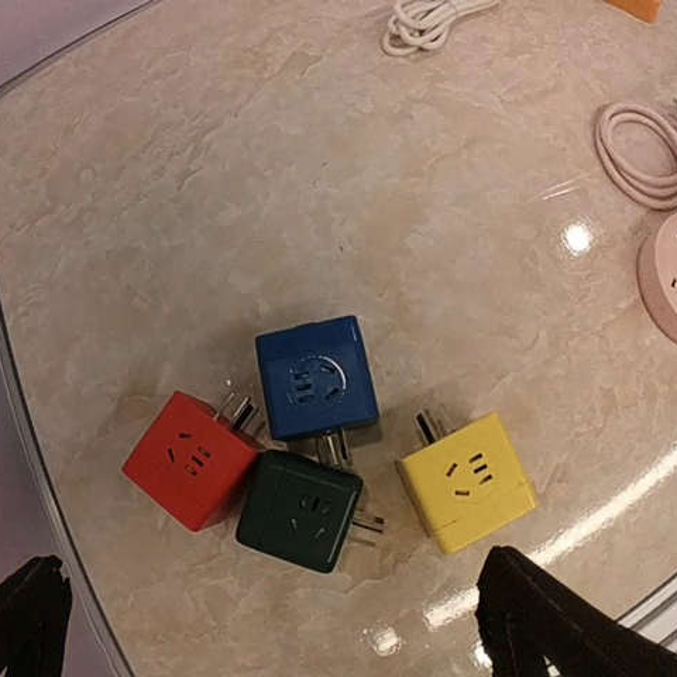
Suppose the plug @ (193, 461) and a cup placed at the exact middle of the image trade positions. Which way does the cup travel, left or right?
a: right b: left
b: left
Which direction, right or left, must x grow across the image so that the blue cube @ (315, 373) gets a smaller x than the plug?
a: right b: left
b: left
